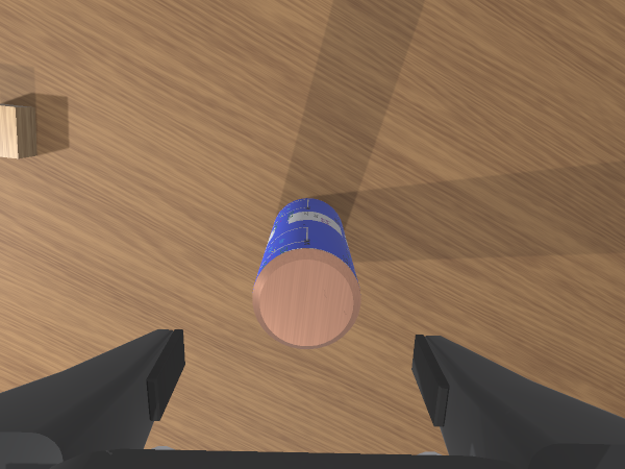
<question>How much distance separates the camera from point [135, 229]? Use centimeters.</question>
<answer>About 34.1 cm</answer>
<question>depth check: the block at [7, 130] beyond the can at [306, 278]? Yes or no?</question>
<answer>Yes</answer>
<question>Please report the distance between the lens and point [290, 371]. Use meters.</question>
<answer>About 0.375 m</answer>
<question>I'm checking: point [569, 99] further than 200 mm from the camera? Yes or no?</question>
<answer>Yes</answer>
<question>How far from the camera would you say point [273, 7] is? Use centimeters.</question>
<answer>About 30.0 cm</answer>
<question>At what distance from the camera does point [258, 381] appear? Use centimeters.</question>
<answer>About 37.7 cm</answer>
